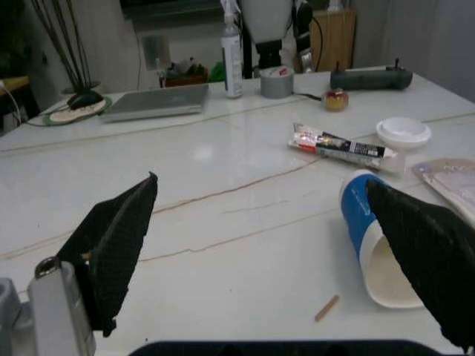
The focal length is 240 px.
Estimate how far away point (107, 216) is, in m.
0.088
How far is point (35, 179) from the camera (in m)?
0.517
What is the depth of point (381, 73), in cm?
68.2
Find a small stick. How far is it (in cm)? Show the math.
Location: (330, 304)
Edge pixels: (315, 320), (338, 296)
Apparent size = √((338 - 315)² + (320 - 296)²) = 33 px
Actual size ≈ 3.5 cm
Depth = focal length · actual size / apparent size = 240 · 3.5 / 33 = 25.5 cm
